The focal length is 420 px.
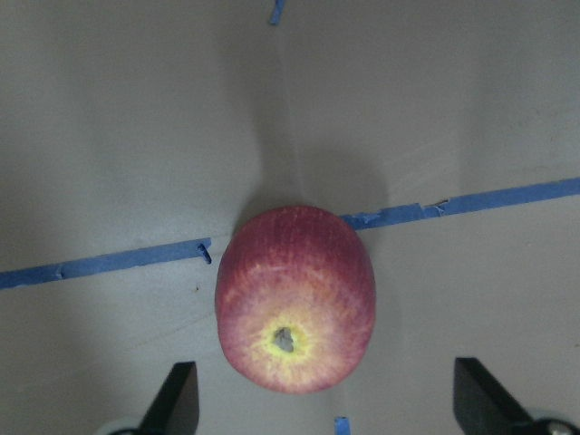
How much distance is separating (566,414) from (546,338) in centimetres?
7.4

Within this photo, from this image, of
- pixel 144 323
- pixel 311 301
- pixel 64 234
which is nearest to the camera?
pixel 311 301

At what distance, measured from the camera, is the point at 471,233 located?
0.743 feet

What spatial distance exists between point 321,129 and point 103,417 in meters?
0.222

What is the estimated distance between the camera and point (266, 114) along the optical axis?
19.7 centimetres

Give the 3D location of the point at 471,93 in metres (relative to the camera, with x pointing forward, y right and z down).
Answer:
(0.198, 0.084, -0.058)

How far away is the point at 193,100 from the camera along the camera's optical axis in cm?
19.3

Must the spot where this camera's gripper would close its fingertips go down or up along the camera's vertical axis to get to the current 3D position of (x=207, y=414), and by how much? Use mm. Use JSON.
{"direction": "down", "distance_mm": 68}

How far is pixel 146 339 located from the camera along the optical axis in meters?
0.242

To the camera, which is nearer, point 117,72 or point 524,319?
point 117,72

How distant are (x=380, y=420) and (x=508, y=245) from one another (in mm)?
141

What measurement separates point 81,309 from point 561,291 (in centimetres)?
27.3

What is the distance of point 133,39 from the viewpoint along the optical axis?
182 mm

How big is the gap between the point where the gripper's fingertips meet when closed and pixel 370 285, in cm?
4.2

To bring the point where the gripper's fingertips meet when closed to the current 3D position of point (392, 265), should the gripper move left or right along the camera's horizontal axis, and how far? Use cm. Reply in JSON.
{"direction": "right", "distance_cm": 4.4}

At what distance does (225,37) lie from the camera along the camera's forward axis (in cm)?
18.3

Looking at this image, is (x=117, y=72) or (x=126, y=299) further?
(x=126, y=299)

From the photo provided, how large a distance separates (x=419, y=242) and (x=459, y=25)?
0.107 m

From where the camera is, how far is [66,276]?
224 mm

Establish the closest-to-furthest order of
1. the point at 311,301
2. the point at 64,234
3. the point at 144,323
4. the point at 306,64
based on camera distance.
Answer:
the point at 311,301 < the point at 306,64 < the point at 64,234 < the point at 144,323

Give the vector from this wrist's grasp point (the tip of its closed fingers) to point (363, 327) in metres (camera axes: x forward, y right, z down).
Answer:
(0.014, 0.018, -0.012)

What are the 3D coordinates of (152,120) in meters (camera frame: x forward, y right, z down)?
(0.195, -0.065, -0.045)

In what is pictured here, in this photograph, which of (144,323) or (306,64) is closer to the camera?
(306,64)

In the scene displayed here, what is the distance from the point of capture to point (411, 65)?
19.2cm

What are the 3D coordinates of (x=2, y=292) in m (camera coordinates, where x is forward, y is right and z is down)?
(0.226, -0.156, 0.040)

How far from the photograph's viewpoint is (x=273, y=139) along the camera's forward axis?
202 millimetres

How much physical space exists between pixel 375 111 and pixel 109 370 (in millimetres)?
210
